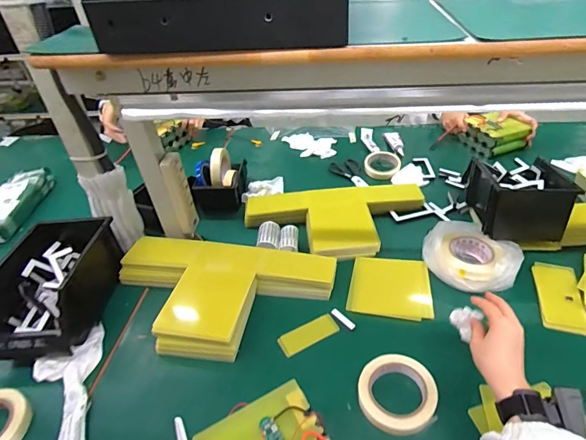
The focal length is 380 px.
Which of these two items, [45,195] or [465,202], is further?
[45,195]

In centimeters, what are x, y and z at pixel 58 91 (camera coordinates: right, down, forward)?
(-38.1, -21.0, 64.5)

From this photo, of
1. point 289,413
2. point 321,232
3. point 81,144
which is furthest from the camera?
point 321,232

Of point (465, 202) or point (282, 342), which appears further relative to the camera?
point (465, 202)

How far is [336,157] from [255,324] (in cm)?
61.7

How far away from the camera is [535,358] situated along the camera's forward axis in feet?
1.888

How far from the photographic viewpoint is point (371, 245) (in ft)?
2.555

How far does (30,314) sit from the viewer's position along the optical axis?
0.681 m

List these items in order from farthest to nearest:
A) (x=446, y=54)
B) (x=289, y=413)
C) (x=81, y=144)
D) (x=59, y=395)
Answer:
(x=81, y=144) → (x=59, y=395) → (x=289, y=413) → (x=446, y=54)

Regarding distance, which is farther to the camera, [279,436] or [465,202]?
[465,202]

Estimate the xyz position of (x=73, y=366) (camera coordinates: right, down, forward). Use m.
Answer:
(-0.341, 0.229, 0.617)

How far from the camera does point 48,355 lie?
622 millimetres

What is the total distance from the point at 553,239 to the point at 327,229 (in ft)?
1.517

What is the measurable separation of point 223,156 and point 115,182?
0.917ft

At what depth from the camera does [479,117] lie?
1083 mm

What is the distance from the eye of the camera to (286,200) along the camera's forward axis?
911 mm

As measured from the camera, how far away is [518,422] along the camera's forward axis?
408 millimetres

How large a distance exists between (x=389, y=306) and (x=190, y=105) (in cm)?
47.3

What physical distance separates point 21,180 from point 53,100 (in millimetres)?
506

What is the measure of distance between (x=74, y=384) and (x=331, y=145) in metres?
0.882

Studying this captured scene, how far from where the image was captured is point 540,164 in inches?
31.64

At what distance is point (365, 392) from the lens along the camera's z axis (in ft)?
1.797

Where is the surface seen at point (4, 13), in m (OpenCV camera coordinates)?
(-0.397, -0.286, 0.552)
